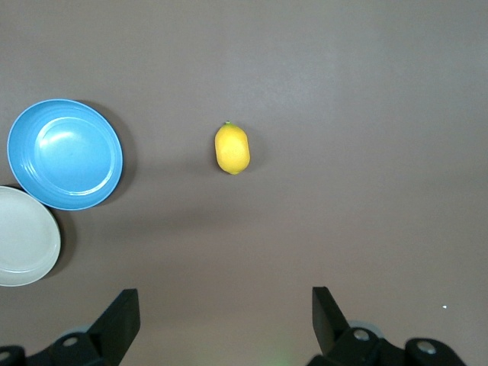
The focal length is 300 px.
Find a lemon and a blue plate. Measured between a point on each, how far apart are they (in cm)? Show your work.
Lemon: at (231, 137), depth ≈ 49.3 cm
Blue plate: at (63, 148), depth ≈ 53.5 cm
Gap across the image ≈ 30.9 cm
Depth gap = 53.5 - 49.3 = 4.2 cm
Distance = √(gap across the image² + depth gap²) = √(30.9² + 4.2²) = 31.2 cm
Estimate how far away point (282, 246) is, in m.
0.597
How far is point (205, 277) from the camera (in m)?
0.606
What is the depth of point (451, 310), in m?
0.645
